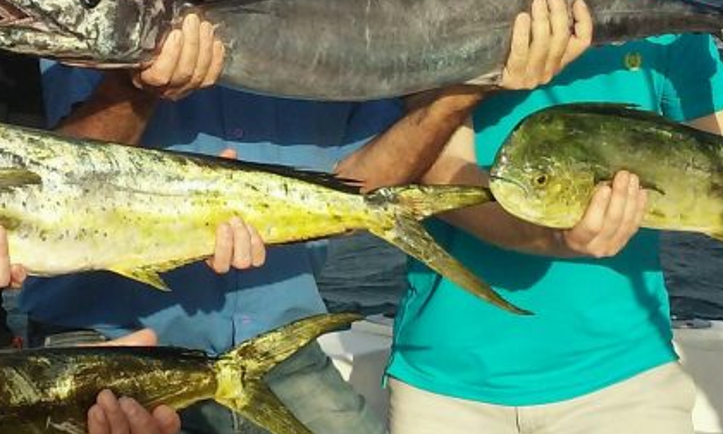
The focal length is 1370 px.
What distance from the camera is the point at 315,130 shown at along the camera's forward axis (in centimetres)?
389

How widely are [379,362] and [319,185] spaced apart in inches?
83.2

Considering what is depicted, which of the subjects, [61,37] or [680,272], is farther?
[680,272]

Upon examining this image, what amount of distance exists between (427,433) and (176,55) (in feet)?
4.50

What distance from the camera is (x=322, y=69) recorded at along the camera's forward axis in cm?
358

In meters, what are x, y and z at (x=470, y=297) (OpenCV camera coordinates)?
(0.30, 0.22, 3.88)

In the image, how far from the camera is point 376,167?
3702 millimetres

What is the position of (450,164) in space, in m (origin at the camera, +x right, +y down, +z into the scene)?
(0.25, -0.15, 3.90)

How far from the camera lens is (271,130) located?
3788mm

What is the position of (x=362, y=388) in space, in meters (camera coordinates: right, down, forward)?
(0.00, 0.62, 4.98)

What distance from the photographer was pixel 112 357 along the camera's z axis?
2542 mm

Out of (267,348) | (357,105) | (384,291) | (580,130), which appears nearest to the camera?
(267,348)

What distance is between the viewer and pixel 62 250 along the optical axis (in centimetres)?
270

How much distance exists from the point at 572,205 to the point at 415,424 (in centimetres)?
94

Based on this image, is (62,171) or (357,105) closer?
(62,171)

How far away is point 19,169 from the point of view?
2.61 metres

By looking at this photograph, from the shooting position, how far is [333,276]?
12573 millimetres

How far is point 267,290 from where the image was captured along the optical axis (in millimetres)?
3653

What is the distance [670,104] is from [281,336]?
78.4 inches

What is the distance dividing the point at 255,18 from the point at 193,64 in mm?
317

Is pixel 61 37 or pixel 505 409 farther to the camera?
pixel 505 409

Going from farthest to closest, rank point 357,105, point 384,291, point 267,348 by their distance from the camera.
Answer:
point 384,291, point 357,105, point 267,348

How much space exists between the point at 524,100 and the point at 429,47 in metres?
0.44
